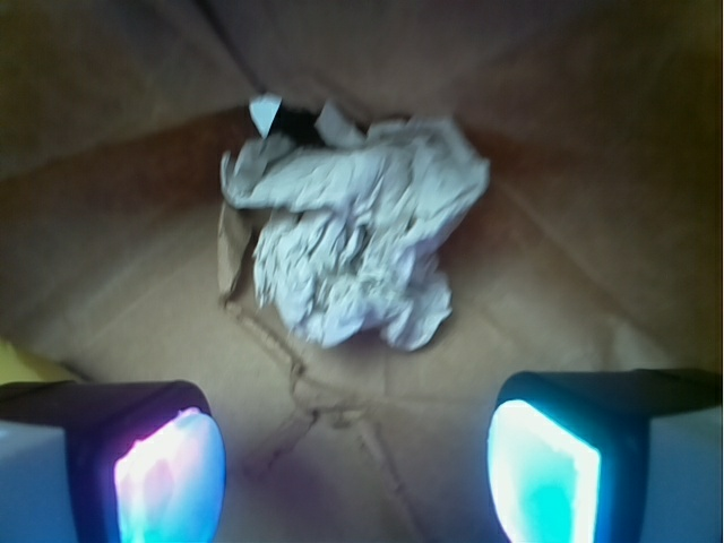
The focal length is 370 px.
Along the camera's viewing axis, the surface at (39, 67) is 70 millimeters out.
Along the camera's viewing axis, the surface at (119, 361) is 109 millimeters out.
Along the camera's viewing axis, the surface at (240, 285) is 113 millimeters out.
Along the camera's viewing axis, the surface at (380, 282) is 85 millimeters out.
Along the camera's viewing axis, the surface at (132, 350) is 110 millimeters out.
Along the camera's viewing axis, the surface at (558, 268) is 103 millimeters out.
